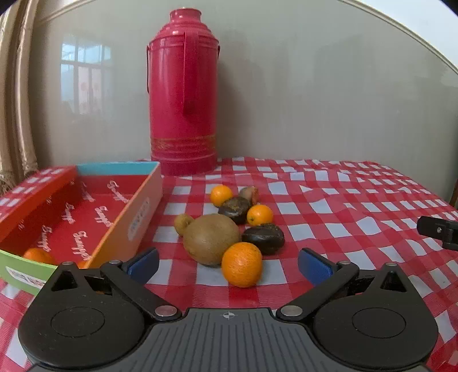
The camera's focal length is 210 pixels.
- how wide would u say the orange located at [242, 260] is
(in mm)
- 35 mm.
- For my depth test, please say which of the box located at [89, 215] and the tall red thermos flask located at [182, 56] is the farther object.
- The tall red thermos flask.
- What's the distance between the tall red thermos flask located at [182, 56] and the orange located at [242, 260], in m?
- 0.354 m.
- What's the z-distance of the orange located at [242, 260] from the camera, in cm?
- 17.3 cm.
